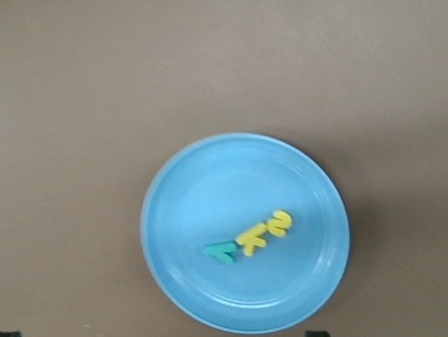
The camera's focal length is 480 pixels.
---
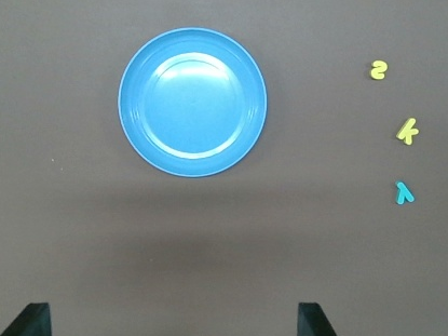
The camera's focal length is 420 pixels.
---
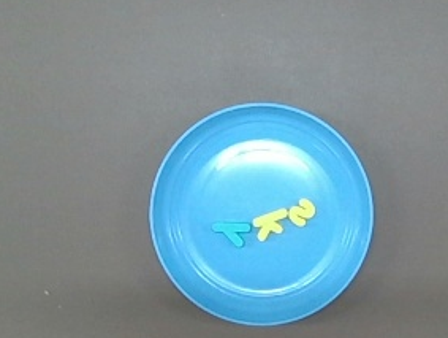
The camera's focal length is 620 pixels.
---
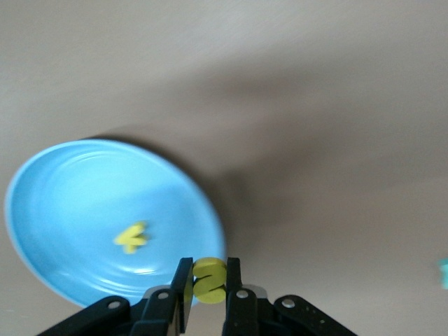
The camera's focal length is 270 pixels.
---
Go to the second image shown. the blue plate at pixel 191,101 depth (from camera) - 56.7 centimetres.
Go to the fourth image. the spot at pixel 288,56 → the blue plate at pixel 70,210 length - 23.6 centimetres.
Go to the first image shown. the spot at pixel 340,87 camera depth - 44.0 centimetres.
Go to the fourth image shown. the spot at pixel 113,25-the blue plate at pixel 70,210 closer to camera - The spot at pixel 113,25.
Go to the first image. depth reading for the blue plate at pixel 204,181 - 46.7 centimetres.
